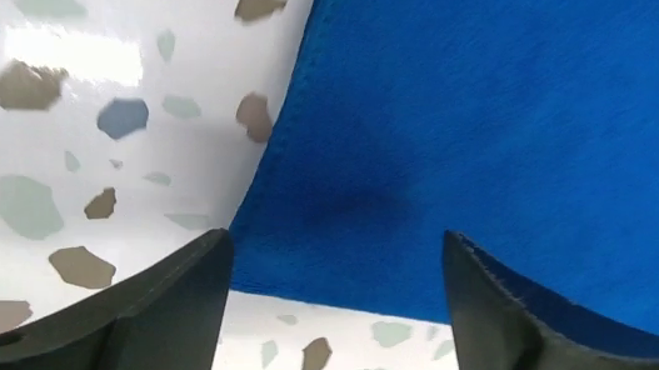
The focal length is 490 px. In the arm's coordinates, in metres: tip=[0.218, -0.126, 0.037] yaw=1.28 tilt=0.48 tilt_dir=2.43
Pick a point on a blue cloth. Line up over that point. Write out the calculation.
Blue cloth: at (524, 75)
Spot straight below the gripper: (322, 201)
Gap right in the picture ≈ 0.070 m
Gap up in the picture ≈ 0.043 m
Picture right, in the arm's axes = (cos(yaw), sin(yaw)) = (cos(1.28), sin(1.28)) = (0.287, 0.958)
Picture up, in the arm's axes = (-sin(yaw), cos(yaw)) = (-0.958, 0.287)
Move = gap right × picture right + gap up × picture up = 0.070 × (0.287, 0.958) + 0.043 × (-0.958, 0.287) = (-0.021, 0.079) m
New position = tip + move = (0.218, -0.126) + (-0.021, 0.079) = (0.197, -0.047) m
Distance to move = √((-0.021)² + 0.079²) = 0.082 m
Already lined up (within 0.02 m)? 0.082 ≥ 0.02, so no
